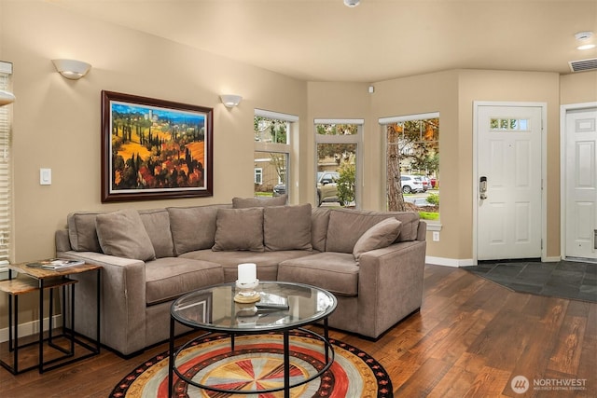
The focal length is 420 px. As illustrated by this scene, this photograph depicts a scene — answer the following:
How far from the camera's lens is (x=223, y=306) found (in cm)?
222

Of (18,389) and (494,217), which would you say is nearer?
(18,389)

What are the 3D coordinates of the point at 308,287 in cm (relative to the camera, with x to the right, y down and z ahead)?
(6, 55, 259)

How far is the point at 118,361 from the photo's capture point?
2.57 metres

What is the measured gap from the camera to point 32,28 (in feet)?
10.0

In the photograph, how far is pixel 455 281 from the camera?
15.0 feet

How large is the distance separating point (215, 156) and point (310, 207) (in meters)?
1.26

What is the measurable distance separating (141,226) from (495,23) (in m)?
3.53

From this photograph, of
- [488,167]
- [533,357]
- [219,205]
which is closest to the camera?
[533,357]

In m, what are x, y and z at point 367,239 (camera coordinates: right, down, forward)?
(0.53, 0.31, 3.20)

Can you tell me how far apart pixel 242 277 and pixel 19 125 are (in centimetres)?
204

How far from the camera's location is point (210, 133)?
443 cm

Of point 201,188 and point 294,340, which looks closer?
point 294,340

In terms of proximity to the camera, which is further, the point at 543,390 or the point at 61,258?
the point at 61,258

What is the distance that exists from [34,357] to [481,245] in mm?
4996

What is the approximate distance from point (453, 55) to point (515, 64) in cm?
98

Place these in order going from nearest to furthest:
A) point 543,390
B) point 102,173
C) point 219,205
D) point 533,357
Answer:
point 543,390
point 533,357
point 102,173
point 219,205

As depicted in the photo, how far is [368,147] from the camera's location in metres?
6.06

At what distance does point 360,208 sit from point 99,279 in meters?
4.07

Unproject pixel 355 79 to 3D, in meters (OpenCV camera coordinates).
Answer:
(0.80, -1.66, 5.79)

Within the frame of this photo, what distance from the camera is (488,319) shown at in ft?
10.9

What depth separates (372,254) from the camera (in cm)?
288

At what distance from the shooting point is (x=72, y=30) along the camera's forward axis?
329cm
